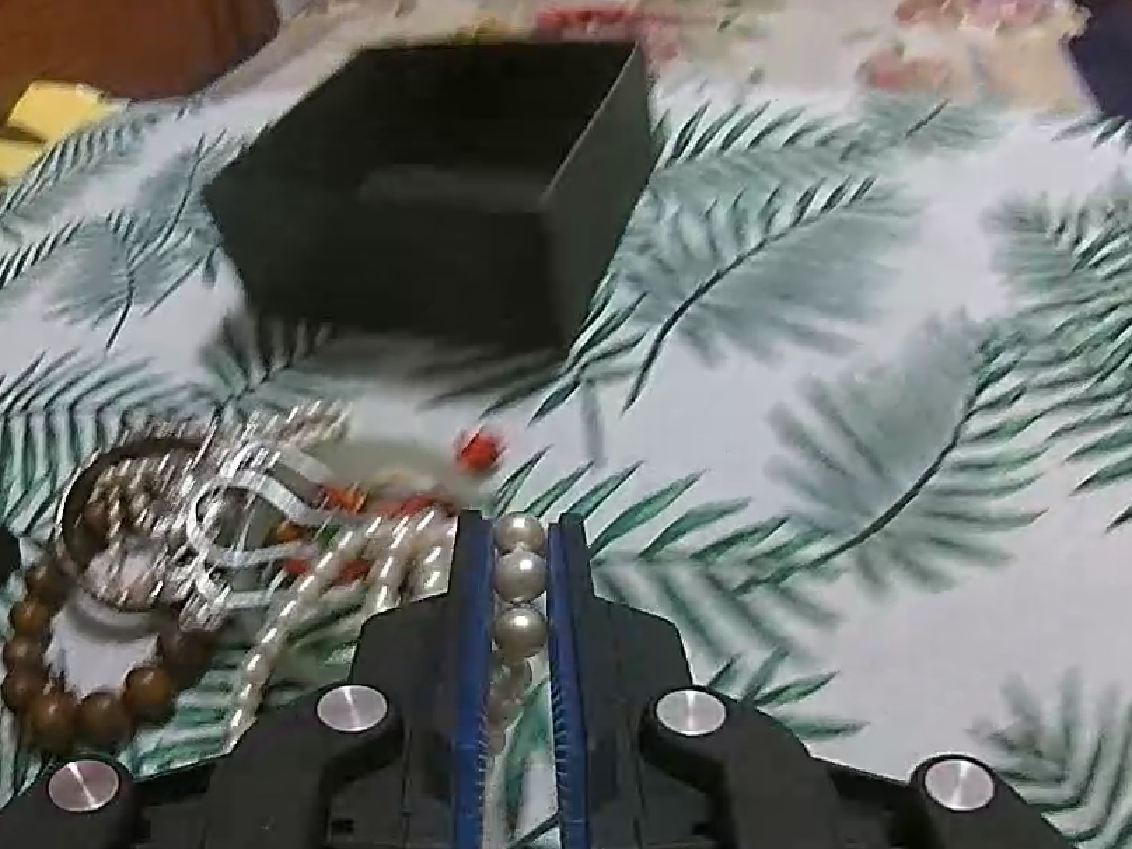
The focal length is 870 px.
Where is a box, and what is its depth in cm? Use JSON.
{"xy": [402, 157], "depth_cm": 38.1}
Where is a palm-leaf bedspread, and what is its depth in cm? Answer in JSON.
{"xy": [971, 430], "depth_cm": 21.8}
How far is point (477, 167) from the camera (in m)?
0.37
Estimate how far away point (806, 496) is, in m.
0.21
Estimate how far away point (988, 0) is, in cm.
118.9
